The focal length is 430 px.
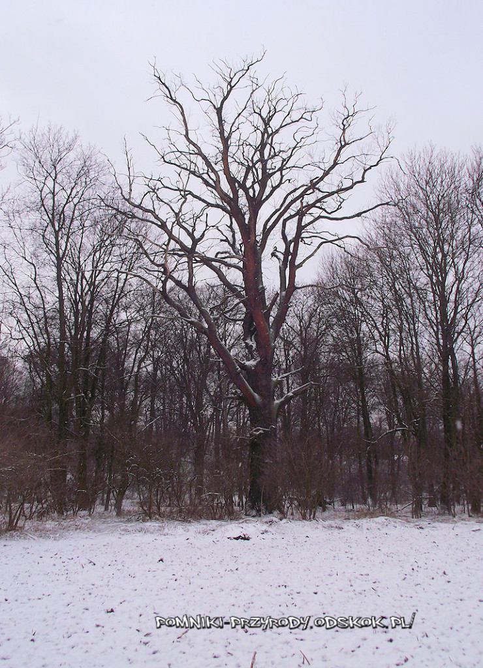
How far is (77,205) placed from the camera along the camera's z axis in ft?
55.6

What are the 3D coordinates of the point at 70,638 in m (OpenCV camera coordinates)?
(-1.63, 2.91, 4.09)

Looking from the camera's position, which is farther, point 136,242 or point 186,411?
point 186,411

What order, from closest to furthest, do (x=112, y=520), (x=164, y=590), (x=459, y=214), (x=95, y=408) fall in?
(x=164, y=590), (x=112, y=520), (x=459, y=214), (x=95, y=408)

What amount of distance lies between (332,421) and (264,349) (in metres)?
14.0

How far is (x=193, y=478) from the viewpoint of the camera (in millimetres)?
13070

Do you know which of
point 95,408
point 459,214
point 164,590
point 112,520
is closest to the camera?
point 164,590

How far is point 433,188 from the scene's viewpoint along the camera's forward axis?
1582 centimetres

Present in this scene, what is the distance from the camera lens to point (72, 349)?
1666 centimetres

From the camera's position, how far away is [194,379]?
24.4m

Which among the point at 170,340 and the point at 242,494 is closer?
the point at 242,494

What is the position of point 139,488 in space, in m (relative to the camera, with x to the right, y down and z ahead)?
(-3.07, 4.63, 12.86)

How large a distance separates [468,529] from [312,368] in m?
12.4

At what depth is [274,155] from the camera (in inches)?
584

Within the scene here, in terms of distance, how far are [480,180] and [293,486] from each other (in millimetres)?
12235

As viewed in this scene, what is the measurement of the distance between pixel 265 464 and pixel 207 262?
6.81 meters

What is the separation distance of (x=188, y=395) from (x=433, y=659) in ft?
67.3

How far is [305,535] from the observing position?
9.39m

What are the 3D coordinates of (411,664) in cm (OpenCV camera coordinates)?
(144, 279, 362)

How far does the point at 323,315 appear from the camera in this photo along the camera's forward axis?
23.9 m

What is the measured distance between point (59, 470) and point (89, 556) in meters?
5.98

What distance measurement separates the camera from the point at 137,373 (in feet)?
57.1

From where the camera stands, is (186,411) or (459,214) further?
(186,411)
